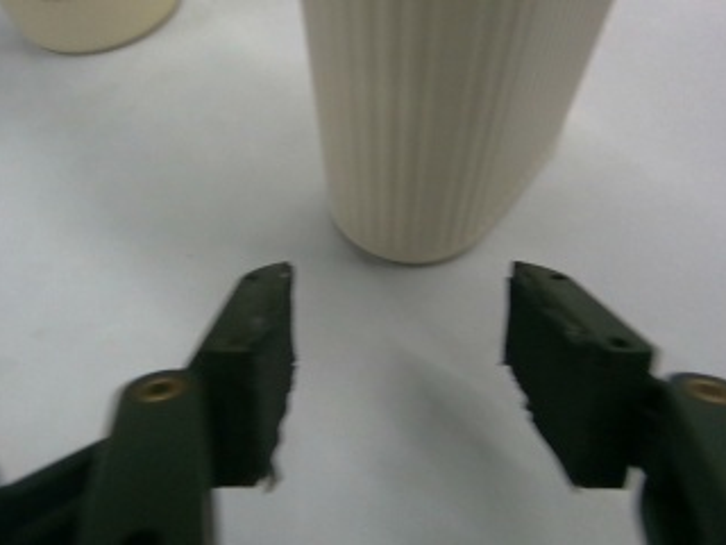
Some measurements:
Point (91, 428) is at a depth of 0.131 meters.
The estimated depth of point (411, 393) from the camera is 0.134 meters.
Along the optical axis, point (298, 87) is offset behind point (441, 375) by 0.064 meters.
The camera sees point (232, 169) at a depth of 0.178 meters.
The distance between the camera and point (80, 198) comes out to 0.174 meters.
Point (311, 221) is at a depth of 0.165 meters.
